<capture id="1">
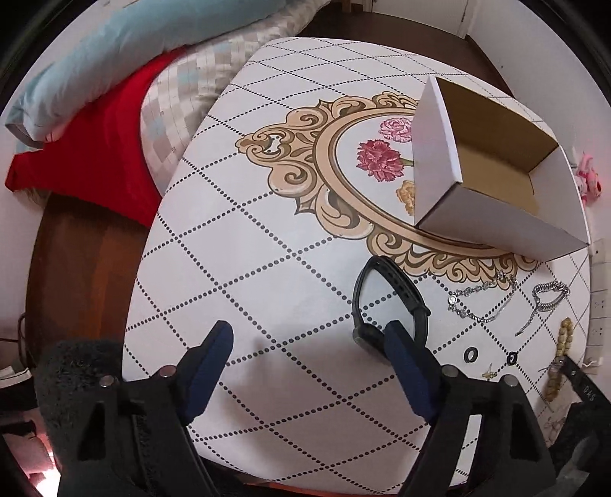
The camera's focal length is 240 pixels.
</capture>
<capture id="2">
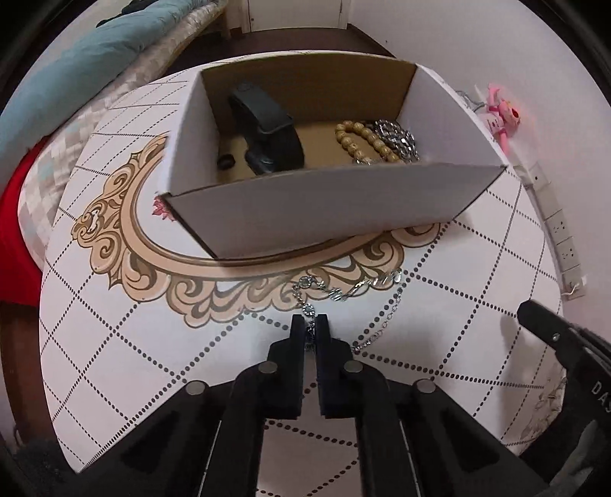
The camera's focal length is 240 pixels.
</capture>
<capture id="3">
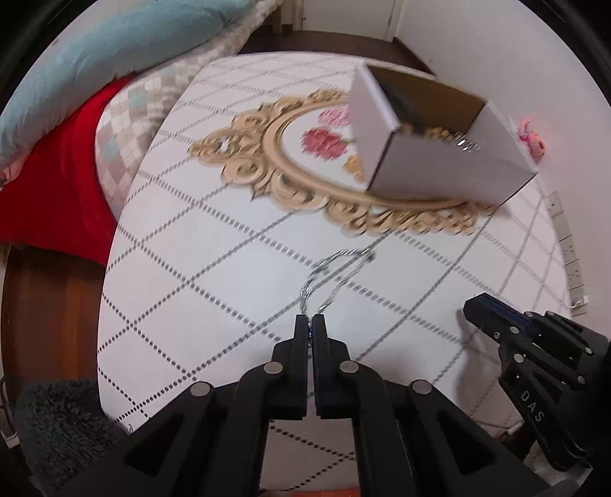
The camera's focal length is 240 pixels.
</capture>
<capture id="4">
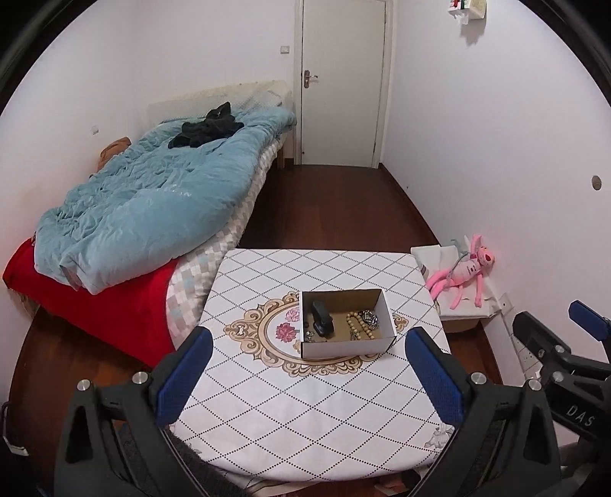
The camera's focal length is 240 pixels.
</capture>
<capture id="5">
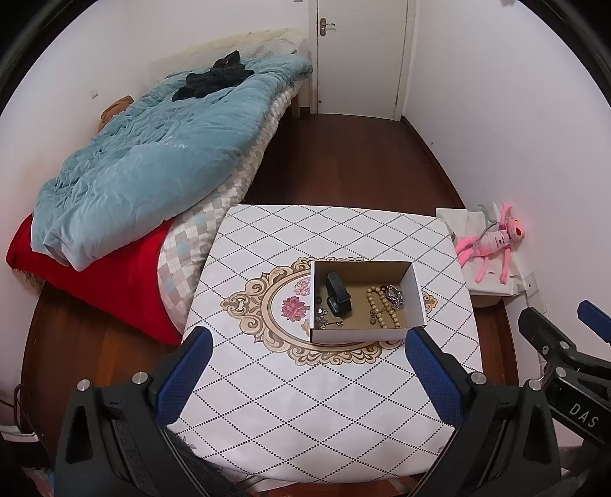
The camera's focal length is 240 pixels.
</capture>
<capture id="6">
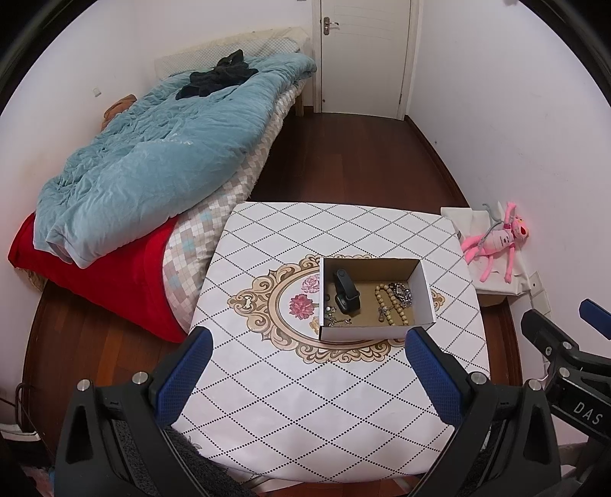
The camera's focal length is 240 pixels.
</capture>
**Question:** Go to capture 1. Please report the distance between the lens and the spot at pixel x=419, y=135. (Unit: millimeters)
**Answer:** 163 mm

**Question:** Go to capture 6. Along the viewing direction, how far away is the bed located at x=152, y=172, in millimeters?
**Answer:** 402 mm

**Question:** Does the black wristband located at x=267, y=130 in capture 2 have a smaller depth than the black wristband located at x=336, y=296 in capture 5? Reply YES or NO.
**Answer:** YES

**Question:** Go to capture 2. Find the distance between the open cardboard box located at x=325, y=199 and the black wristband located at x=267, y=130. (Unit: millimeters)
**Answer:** 59 mm

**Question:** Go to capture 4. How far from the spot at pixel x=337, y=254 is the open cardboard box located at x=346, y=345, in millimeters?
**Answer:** 308 mm

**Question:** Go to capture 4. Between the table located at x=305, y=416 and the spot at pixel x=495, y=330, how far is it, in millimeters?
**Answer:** 912 mm

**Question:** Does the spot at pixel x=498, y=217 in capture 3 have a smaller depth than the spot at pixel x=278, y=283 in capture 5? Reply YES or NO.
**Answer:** YES

